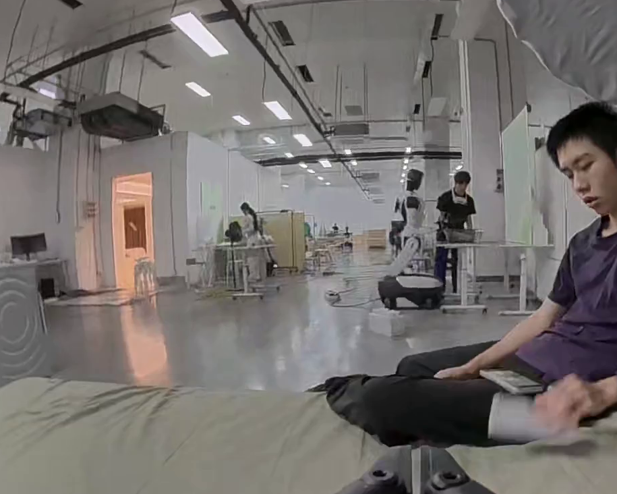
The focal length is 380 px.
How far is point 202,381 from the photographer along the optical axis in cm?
251.0

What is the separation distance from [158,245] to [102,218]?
1.446m

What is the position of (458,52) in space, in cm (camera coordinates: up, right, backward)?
(365.4, 249.5, -610.9)

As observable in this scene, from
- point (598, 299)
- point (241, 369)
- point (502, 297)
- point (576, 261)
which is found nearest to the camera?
point (598, 299)

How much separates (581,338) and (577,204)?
2.642 m

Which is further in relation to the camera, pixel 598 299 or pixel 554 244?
pixel 554 244

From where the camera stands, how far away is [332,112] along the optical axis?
7918mm

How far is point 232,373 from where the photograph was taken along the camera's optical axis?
262.0cm

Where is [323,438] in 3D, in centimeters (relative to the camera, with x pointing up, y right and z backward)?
(-37.4, 1.4, -69.6)

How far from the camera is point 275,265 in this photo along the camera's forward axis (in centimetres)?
716.7

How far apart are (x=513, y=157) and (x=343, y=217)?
4.013 metres

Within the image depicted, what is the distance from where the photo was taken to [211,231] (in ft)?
25.267

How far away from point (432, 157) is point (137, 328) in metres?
5.617

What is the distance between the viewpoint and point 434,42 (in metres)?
6.227

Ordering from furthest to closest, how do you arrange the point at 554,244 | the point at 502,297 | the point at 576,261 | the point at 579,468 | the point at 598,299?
the point at 502,297 > the point at 554,244 > the point at 576,261 > the point at 598,299 > the point at 579,468

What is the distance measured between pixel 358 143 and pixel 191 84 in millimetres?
3721

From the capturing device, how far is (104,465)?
61.3cm

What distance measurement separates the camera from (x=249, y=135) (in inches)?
317.24

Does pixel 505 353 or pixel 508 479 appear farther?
pixel 505 353

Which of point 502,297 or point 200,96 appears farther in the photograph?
point 200,96

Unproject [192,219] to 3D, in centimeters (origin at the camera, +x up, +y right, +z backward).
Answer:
(53.6, -221.9, -719.9)

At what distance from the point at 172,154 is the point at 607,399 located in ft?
25.424

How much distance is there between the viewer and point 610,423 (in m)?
0.524
